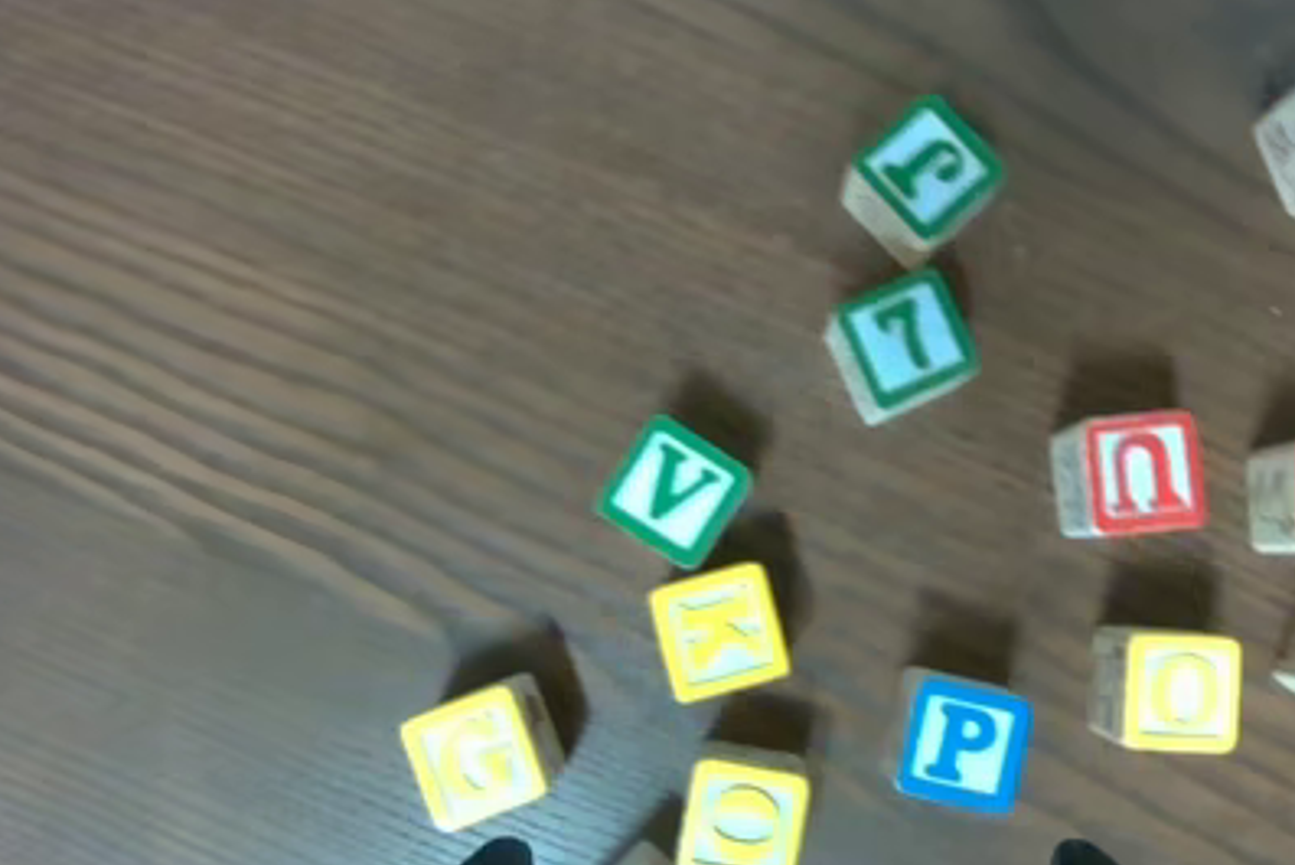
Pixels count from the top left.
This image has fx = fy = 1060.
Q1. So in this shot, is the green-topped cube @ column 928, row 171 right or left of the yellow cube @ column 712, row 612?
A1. right

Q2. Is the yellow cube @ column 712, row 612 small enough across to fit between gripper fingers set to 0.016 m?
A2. no

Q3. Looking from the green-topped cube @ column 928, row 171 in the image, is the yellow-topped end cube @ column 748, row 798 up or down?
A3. down

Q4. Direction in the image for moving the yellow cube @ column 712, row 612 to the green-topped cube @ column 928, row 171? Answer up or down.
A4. up

